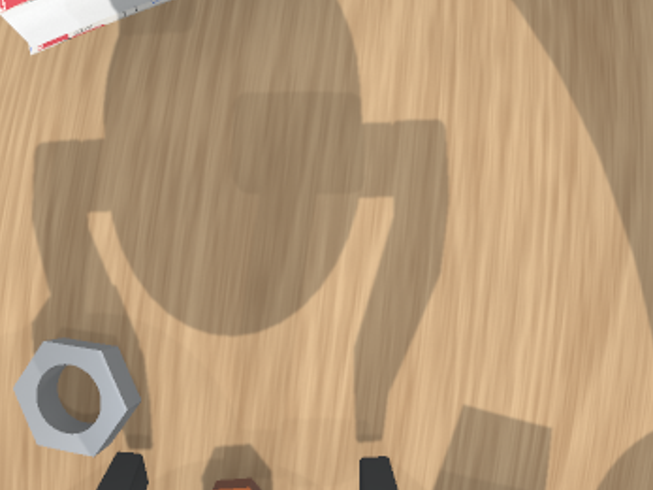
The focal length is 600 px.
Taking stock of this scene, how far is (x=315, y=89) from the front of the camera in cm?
19.1

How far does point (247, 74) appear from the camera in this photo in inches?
7.48

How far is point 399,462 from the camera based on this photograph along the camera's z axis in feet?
0.60

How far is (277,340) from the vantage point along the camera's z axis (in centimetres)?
18.3

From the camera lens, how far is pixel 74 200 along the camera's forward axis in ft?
0.60

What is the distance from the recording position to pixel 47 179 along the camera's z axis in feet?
0.60

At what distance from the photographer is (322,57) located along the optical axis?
19.2cm
